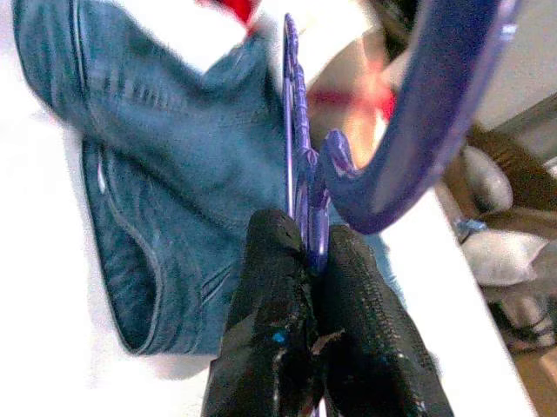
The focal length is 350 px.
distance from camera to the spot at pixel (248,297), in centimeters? Roughly 6.4 cm from the viewpoint.
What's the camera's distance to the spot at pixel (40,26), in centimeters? Roughly 17.0 cm from the viewpoint.
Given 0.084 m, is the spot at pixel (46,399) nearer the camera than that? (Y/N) N
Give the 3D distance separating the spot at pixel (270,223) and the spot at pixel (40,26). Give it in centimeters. Looks like 16.9 cm.
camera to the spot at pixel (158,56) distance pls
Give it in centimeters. The camera is 21.1 cm from the spot at pixel (158,56).
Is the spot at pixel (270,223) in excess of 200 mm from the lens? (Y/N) N
